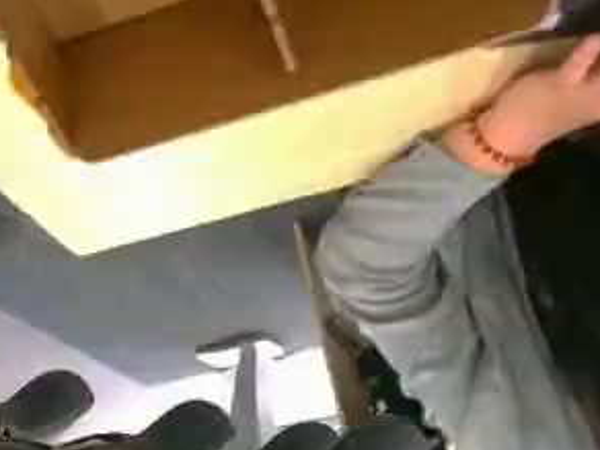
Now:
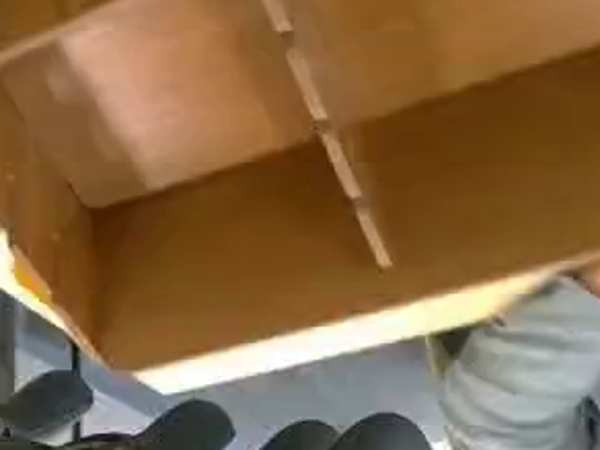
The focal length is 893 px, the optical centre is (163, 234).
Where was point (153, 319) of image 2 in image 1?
[112, 119]
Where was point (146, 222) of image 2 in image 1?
[104, 48]
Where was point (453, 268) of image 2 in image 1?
[338, 71]
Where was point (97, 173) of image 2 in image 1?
[66, 9]
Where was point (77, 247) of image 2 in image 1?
[52, 65]
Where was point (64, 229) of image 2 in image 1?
[43, 50]
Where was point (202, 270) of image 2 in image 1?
[151, 82]
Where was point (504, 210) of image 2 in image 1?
[375, 30]
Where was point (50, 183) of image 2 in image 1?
[30, 14]
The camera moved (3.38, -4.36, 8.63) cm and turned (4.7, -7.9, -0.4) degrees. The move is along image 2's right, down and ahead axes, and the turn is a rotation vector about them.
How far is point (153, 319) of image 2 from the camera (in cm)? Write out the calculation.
Match in image 1: (112, 119)
Lens distortion: small
With the camera's turn undone = (112, 119) rotated by (-4.7, 7.9, 0.4) degrees = (236, 193)
Shift in y = 193 - 319 = -126 px
Pixels from centre = 193 - 234 = -41 px
Depth = (focal length × move down - pixels from centre × move ahead) / shift = (893 × (-4.36) - (-41) × 8.63) / (-126) = (-3893.48 - (-353.83)) / (-126) = -3539.65 / (-126) = 28.1 cm
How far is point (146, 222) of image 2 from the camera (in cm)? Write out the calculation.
Match in image 1: (104, 48)
Lens distortion: small
With the camera's turn undone = (104, 48) rotated by (-4.7, 7.9, 0.4) degrees = (228, 123)
Shift in y = 123 - 222 = -99 px
Pixels from centre = 123 - 234 = -111 px
Depth = (focal length × move down - pixels from centre × move ahead) / shift = (893 × (-4.36) - (-111) × 8.63) / (-99) = (-3893.48 - (-957.93)) / (-99) = -2935.55 / (-99) = 29.7 cm
